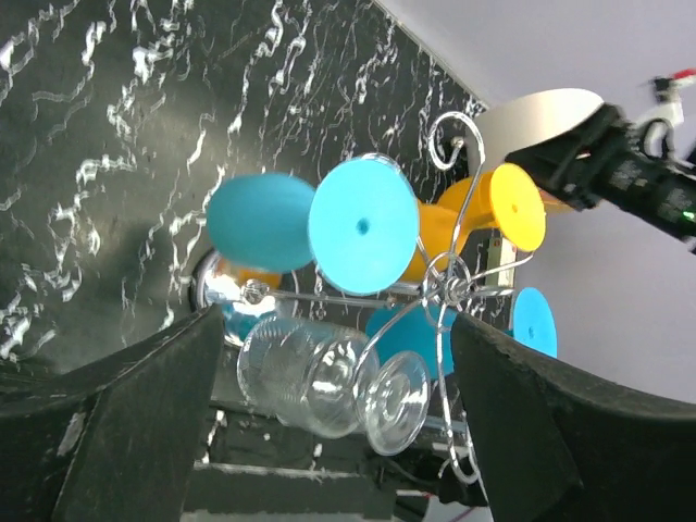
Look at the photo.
<question>Say the depth of the spot at (138,380). Report lengths in centimeters. No need to be exact. Just the number.</question>
<answer>9</answer>
<question>Where along the depth axis is the spot at (668,271), counting from the camera in centimeters? No need to be exact. Just the number.</question>
<answer>79</answer>
<question>Is the spot at (606,171) located more distant from the camera compared to the spot at (336,227)?</question>
<answer>Yep</answer>
<question>how far between the spot at (204,477) and the spot at (606,171)
Report lengths in centimeters. No need to be exact. Just the number.</question>
<answer>58</answer>
<question>Guess how far the spot at (204,477) is from the lens. Report lengths in centimeters. No need to be exact. Just the number.</question>
<answer>50</answer>
<question>For this image, determine the depth of the spot at (387,121). Report lengths in centimeters. No need to be exact. Just the number.</question>
<answer>75</answer>
